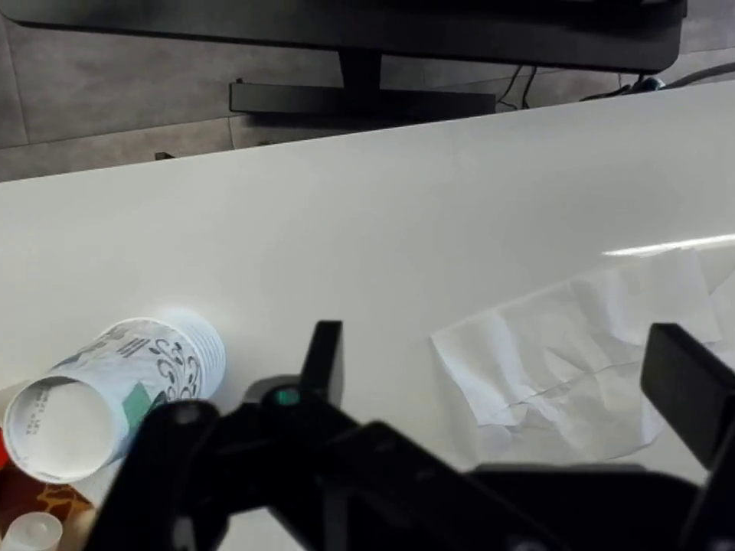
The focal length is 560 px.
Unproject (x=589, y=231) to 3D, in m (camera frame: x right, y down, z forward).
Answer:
(0.188, -0.037, 0.469)

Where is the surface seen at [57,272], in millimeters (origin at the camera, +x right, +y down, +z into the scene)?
(-253, -2, 470)

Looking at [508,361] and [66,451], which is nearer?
[66,451]

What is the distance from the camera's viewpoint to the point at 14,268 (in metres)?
0.469

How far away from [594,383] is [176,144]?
1.113 meters

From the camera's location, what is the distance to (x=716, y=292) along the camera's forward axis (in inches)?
18.67

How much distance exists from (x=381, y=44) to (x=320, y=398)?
1.823 feet

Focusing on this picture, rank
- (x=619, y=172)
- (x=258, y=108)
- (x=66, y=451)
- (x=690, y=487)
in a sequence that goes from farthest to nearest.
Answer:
(x=258, y=108) > (x=619, y=172) > (x=66, y=451) > (x=690, y=487)

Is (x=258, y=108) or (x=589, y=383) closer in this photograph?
(x=589, y=383)

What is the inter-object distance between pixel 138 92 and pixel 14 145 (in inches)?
12.11

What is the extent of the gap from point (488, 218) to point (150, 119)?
1068 mm

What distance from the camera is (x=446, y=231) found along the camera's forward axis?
0.468 meters

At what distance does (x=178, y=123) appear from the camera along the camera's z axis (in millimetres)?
1299

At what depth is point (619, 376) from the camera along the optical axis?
1.554ft

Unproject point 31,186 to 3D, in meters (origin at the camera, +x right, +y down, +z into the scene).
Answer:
(-0.271, -0.072, 0.464)

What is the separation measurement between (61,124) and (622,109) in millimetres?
1252

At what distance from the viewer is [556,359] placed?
47.3 cm

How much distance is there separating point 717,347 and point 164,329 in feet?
1.492

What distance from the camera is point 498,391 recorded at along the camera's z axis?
0.467 m

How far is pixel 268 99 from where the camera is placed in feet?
4.018

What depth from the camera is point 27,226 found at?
46.6 centimetres

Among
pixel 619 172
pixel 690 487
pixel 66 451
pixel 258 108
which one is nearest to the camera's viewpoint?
pixel 690 487

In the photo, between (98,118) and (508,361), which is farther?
(98,118)
